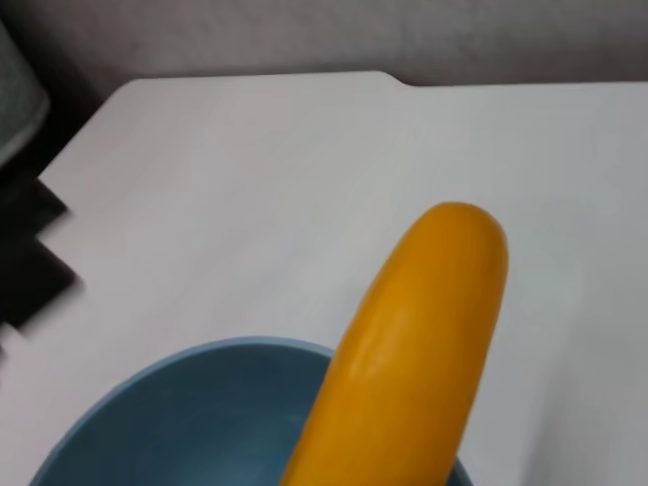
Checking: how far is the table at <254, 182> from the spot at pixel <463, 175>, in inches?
6.8 in or so.
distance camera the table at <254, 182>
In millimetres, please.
The camera is 499 mm from the table at <254, 182>.
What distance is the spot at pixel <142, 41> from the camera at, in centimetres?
It's 64.6 cm away.
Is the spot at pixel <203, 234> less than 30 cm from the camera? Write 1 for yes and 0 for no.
0
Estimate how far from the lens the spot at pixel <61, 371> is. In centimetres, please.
43.9 cm.
